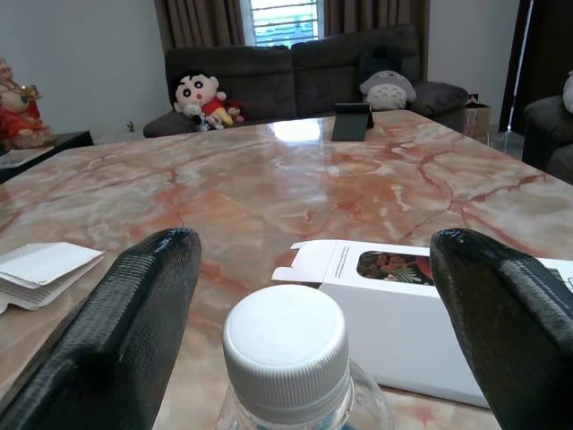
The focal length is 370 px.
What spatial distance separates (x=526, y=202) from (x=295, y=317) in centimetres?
42.6

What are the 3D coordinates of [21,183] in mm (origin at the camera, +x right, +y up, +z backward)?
(-518, 59, -694)

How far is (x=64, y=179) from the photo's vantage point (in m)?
0.688

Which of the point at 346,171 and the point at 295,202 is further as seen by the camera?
the point at 346,171

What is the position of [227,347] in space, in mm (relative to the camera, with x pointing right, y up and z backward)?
(-15, -32, -86)

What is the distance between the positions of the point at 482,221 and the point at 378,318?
0.213 meters

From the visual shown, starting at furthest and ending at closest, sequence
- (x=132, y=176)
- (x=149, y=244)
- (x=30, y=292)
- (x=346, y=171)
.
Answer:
1. (x=132, y=176)
2. (x=346, y=171)
3. (x=30, y=292)
4. (x=149, y=244)

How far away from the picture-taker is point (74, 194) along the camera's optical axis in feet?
1.959

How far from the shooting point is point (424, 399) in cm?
21.1

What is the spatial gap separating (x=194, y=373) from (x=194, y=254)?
0.594 ft

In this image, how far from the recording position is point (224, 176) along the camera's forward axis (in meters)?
0.594

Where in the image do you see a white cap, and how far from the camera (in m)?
[284,345], 0.084 m

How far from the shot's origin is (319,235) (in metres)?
0.393

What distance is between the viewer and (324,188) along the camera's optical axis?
507 mm

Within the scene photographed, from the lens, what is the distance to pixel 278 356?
8.1 cm

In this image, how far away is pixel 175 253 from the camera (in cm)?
8.2

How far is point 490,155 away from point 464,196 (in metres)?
0.173

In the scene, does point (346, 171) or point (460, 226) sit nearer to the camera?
point (460, 226)
